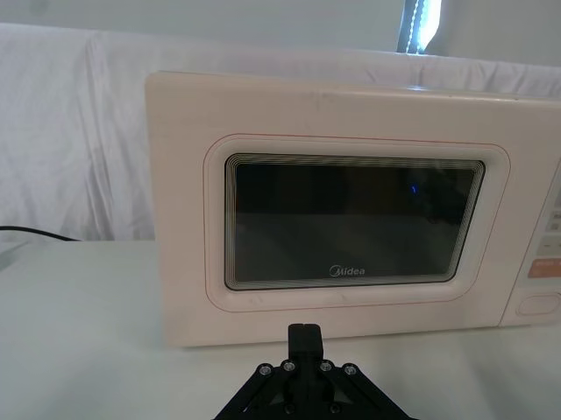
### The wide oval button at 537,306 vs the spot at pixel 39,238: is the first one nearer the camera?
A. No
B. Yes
B.

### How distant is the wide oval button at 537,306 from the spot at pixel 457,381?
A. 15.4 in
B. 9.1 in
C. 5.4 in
C.

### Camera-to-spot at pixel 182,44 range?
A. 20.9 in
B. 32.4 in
A.

